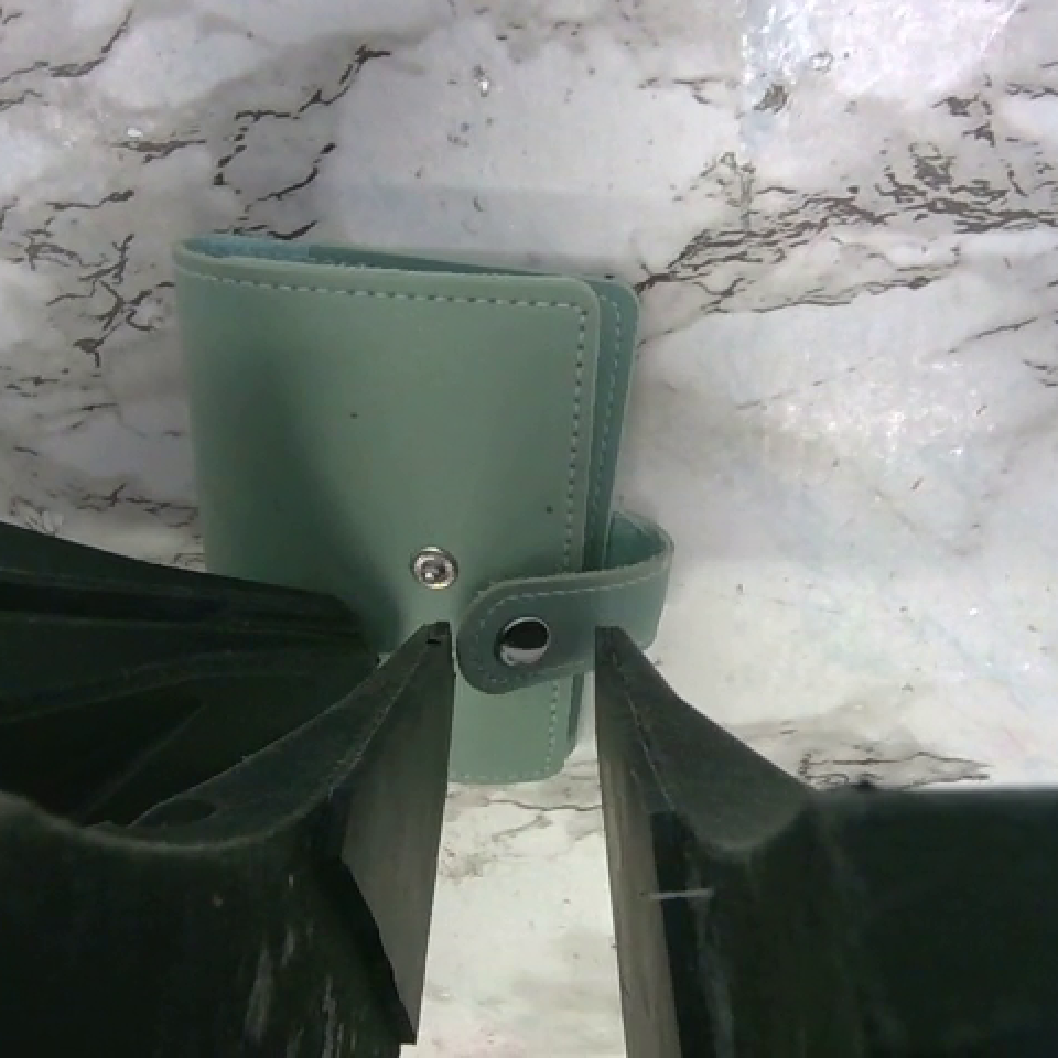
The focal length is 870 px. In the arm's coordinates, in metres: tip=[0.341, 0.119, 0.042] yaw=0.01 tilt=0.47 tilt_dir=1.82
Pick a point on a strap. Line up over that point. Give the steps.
Strap: at (624, 594)
Going straight down, the gripper lands at: (525, 636)
Gap right in the image ≈ 0.017 m
Gap up in the image ≈ 0.006 m
Image right, in the arm's axes = (cos(yaw), sin(yaw)) = (cos(0.01), sin(0.01)) = (1.000, 0.010)
Image up, in the arm's axes = (-sin(yaw), cos(yaw)) = (-0.010, 1.000)
Move = gap right * image right + gap up * image up = 0.017 * (1.000, 0.010) + 0.006 * (-0.010, 1.000) = (0.017, 0.006) m
Target = tip + move = (0.341, 0.119) + (0.017, 0.006) = (0.358, 0.125) m
Length of the move = sqrt(0.017^2 + 0.006^2) = 0.018 m
Lined up before the move (within 0.02 m)? 0.018 < 0.02, so yes
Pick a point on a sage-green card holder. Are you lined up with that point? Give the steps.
Sage-green card holder: at (408, 417)
Going straight down, the gripper lands at: (525, 636)
Gap right in the image ≈ -0.019 m
Gap up in the image ≈ 0.038 m
Image right, in the arm's axes = (cos(yaw), sin(yaw)) = (cos(0.01), sin(0.01)) = (1.000, 0.010)
Image up, in the arm's axes = (-sin(yaw), cos(yaw)) = (-0.010, 1.000)
Move = gap right * image right + gap up * image up = -0.019 * (1.000, 0.010) + 0.038 * (-0.010, 1.000) = (-0.019, 0.038) m
Target = tip + move = (0.341, 0.119) + (-0.019, 0.038) = (0.322, 0.157) m
Length of the move = sqrt((-0.019)^2 + 0.038^2) = 0.042 m
Lined up (within 0.02 m)? 0.042 >= 0.02, so no
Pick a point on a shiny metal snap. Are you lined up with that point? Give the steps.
Shiny metal snap: at (433, 567)
Going straight down, the gripper lands at: (525, 636)
Gap right in the image ≈ -0.017 m
Gap up in the image ≈ 0.010 m
Image right, in the arm's axes = (cos(yaw), sin(yaw)) = (cos(0.01), sin(0.01)) = (1.000, 0.010)
Image up, in the arm's axes = (-sin(yaw), cos(yaw)) = (-0.010, 1.000)
Move = gap right * image right + gap up * image up = -0.017 * (1.000, 0.010) + 0.010 * (-0.010, 1.000) = (-0.017, 0.010) m
Target = tip + move = (0.341, 0.119) + (-0.017, 0.010) = (0.324, 0.129) m
Length of the move = sqrt((-0.017)^2 + 0.010^2) = 0.01972 m
Lined up (within 0.02 m)? 0.01972 < 0.02, so yes
